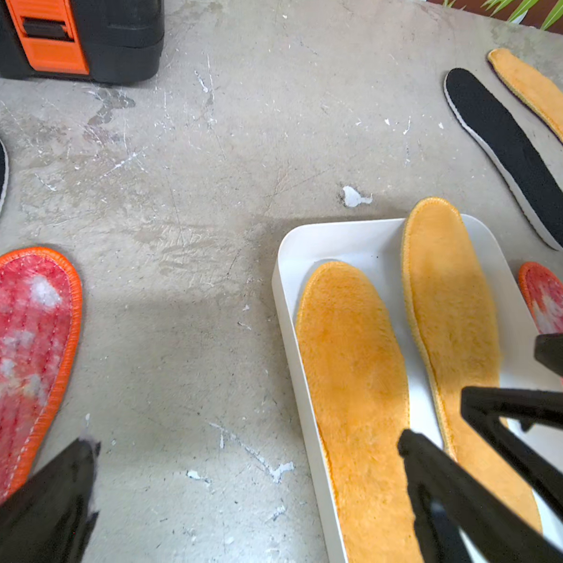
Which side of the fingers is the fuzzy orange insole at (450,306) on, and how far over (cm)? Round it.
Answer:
14 to the right
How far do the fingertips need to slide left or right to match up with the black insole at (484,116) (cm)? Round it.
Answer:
27 to the right
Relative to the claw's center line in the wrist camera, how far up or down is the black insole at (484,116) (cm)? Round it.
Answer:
8 up
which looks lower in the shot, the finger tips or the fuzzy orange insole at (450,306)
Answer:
the finger tips
